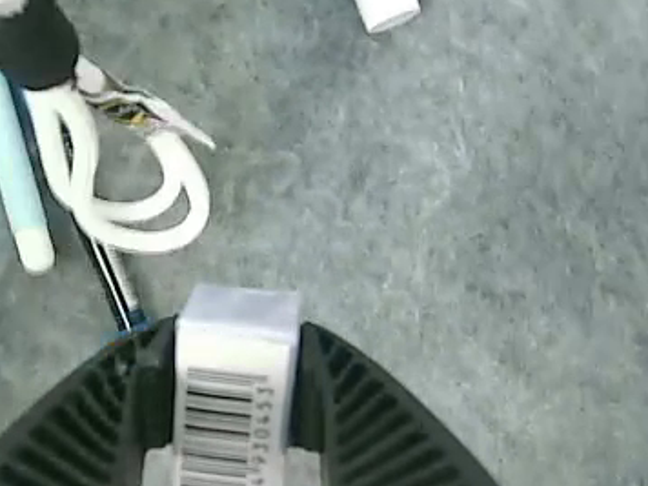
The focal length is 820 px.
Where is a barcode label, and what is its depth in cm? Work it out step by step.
Position in the image: (219, 470)
Edge pixels: (180, 460), (249, 466)
Span in the image = sqrt((249 - 180)^2 + (466 - 460)^2) = 69 px
True span ≈ 1.0 cm
Distance = focal length * true span / span in the image = 820 * 1.0 / 69 = 11.9 cm
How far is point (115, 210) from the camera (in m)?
0.287
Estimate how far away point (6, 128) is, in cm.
28.3
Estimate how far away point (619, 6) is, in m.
0.305
